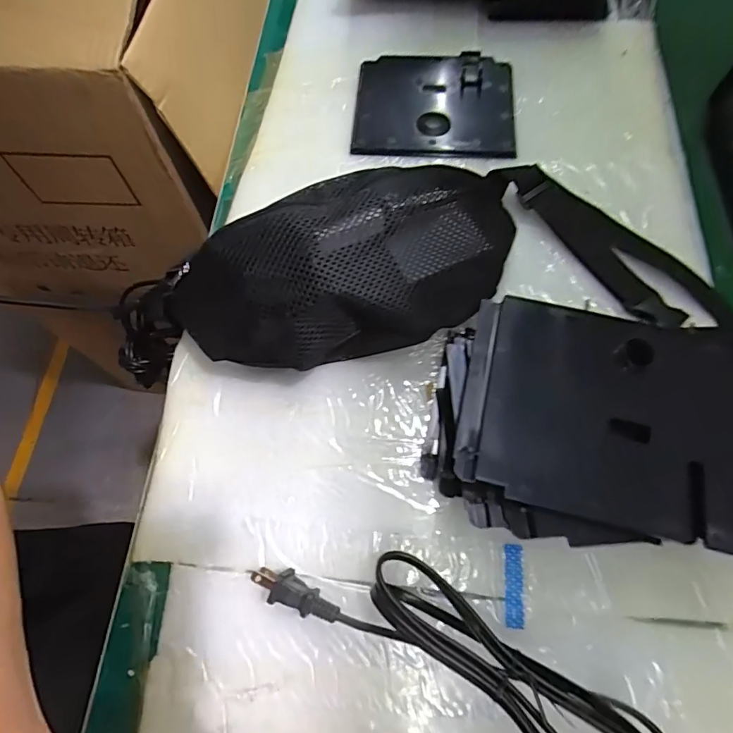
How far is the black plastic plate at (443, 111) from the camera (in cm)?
45.9
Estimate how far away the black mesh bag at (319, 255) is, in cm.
34.8
